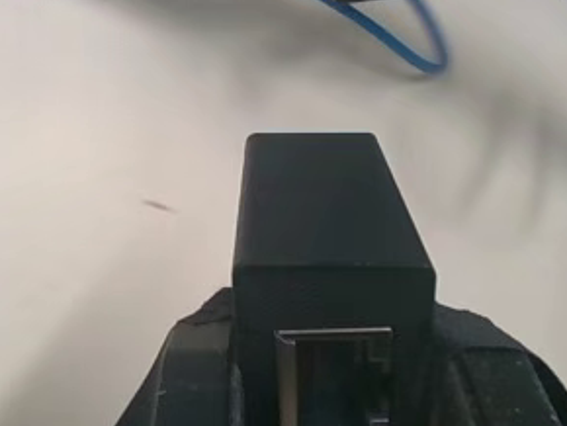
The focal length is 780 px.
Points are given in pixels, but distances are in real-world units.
line length point <530, 184> to point <257, 147>: 26.1 cm.
range to point <393, 382>: 7.7 cm.
point <257, 147> camera range: 11.0 cm.
